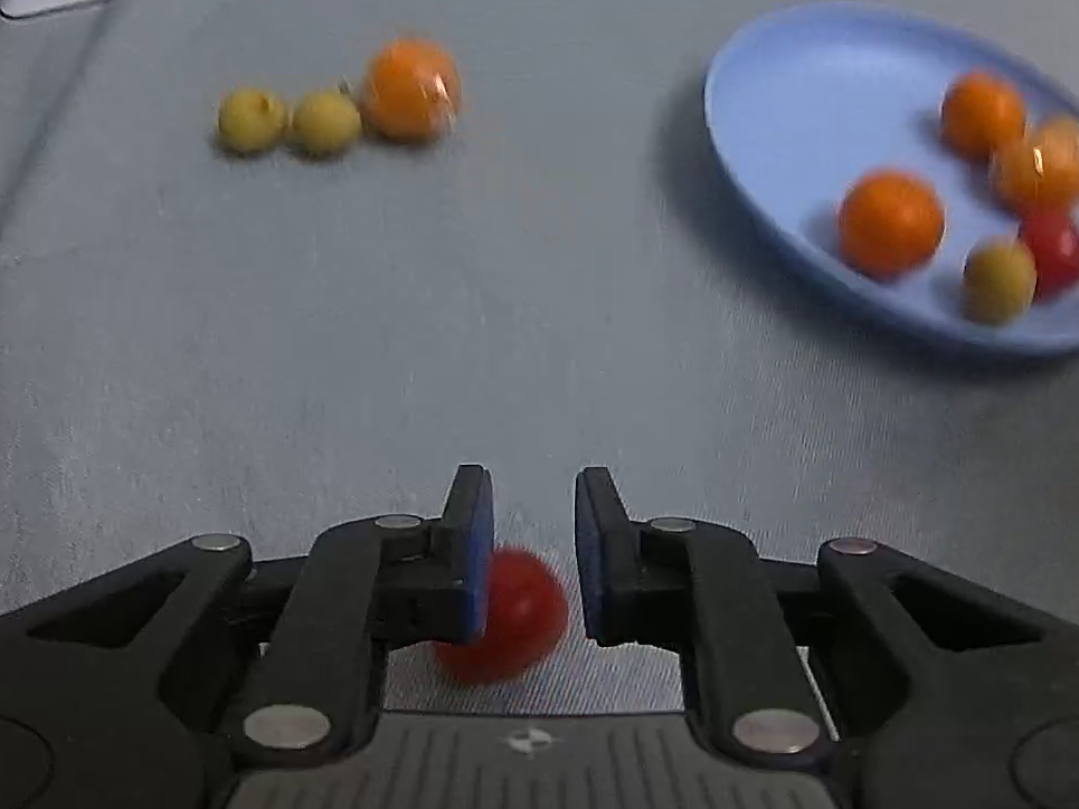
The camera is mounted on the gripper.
Could you tell me the width of the wrapped orange (mm)? Format: JSON
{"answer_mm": 38}
What distance separates the wrapped orange at (412, 92) from the blue plate at (817, 97) (mm)? Format: JSON
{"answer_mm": 174}
How far does the yellow-green fruit lie from the point of view of this shot (mm)? Format: JSON
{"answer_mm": 257}
